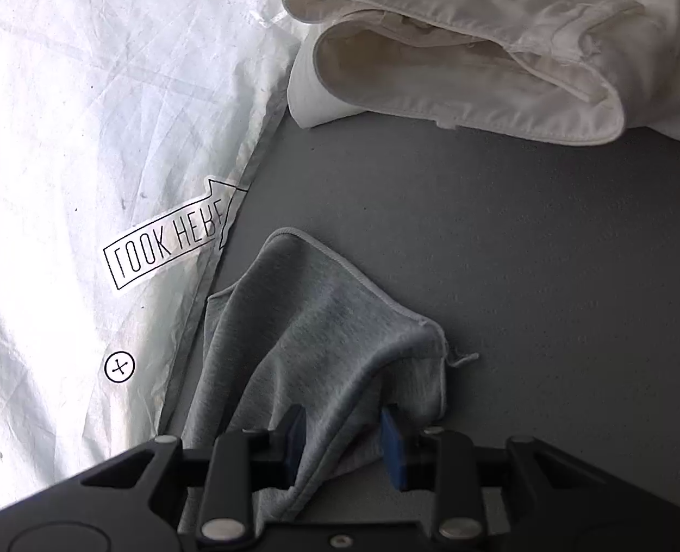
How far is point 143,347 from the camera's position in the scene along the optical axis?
0.319 metres

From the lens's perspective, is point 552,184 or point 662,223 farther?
point 552,184

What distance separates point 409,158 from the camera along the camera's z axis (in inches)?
8.23

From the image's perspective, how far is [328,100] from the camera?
0.250 m

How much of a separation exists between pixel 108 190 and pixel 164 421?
20.4 centimetres

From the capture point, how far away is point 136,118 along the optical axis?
0.921 ft

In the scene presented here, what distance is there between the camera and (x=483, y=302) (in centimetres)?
15.4

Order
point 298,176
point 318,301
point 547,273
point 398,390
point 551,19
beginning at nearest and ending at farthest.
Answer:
point 551,19 < point 547,273 < point 398,390 < point 318,301 < point 298,176

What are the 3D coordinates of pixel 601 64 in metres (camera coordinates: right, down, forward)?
(0.069, -0.059, 0.082)

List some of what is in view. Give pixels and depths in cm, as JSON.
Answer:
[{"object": "folded white shirt", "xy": [473, 45], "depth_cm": 14.5}, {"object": "grey knit garment", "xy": [316, 338], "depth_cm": 20.7}]

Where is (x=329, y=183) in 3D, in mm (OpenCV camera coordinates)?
(-7, -59, 252)

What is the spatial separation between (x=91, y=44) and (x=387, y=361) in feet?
1.033

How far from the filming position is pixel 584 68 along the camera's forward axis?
88 millimetres

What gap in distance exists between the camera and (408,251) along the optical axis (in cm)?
19.0

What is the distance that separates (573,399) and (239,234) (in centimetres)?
26.4

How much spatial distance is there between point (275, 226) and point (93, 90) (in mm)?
188

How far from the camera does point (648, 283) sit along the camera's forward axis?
0.108m

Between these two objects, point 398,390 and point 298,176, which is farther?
point 298,176
